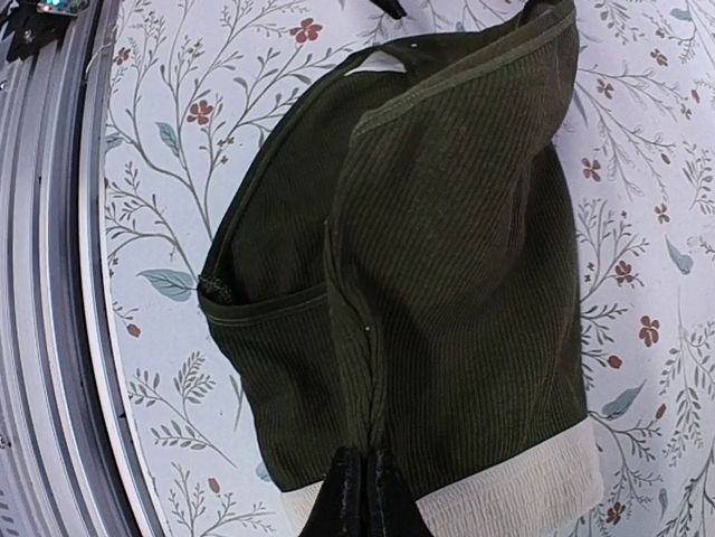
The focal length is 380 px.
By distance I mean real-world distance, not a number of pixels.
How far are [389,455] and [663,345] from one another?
17.8 centimetres

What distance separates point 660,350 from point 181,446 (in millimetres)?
257

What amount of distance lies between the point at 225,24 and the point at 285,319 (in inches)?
7.29

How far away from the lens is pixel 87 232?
196 millimetres

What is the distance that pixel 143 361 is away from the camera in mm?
167

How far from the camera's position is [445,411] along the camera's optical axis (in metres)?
0.147

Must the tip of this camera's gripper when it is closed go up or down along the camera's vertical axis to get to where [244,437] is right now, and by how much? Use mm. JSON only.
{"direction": "down", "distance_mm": 28}

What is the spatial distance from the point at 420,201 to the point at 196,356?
12.8 centimetres

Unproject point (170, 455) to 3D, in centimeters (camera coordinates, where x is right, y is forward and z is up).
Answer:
(-9.5, 15.9, -9.6)

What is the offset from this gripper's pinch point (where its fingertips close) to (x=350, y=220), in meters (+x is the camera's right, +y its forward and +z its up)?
(-0.004, 0.013, 0.065)

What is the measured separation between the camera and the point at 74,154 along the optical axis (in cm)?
20.1

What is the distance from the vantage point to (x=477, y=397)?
0.493ft

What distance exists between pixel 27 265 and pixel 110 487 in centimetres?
14.7

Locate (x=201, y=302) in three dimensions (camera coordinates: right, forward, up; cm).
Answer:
(-7.3, 16.5, -1.7)

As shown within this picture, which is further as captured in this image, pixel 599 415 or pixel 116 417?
pixel 116 417

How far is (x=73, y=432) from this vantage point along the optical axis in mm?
161

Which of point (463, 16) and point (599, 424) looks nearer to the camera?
point (599, 424)

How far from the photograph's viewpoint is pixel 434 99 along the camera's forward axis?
99 millimetres

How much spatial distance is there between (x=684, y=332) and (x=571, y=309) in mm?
90

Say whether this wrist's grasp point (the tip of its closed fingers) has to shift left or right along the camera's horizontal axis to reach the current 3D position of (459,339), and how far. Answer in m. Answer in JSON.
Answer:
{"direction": "right", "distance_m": 0.038}

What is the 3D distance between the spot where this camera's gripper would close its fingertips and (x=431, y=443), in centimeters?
6.0

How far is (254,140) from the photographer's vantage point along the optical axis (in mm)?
182

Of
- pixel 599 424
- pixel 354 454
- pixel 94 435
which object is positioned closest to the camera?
pixel 354 454

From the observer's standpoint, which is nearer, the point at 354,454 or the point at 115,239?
the point at 354,454

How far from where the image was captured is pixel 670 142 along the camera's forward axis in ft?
0.583

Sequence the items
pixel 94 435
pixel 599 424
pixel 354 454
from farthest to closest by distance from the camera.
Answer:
pixel 94 435 > pixel 599 424 > pixel 354 454

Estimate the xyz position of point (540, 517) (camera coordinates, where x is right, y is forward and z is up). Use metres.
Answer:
(0.085, 0.138, -0.118)
